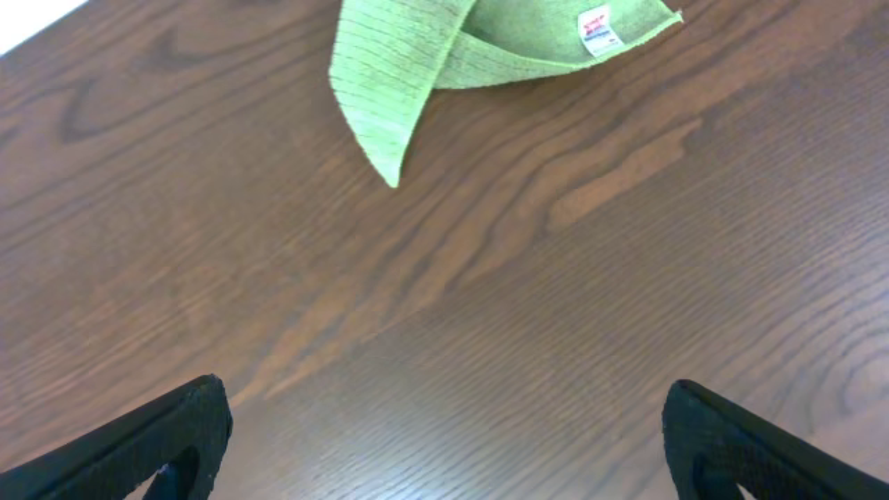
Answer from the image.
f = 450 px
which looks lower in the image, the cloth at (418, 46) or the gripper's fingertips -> The gripper's fingertips.
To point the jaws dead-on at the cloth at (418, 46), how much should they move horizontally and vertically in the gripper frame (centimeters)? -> Left by 1.6 cm and up by 6.9 cm.
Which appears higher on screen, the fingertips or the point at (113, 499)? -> The fingertips.
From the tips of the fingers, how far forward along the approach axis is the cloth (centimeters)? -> 24.9 cm.
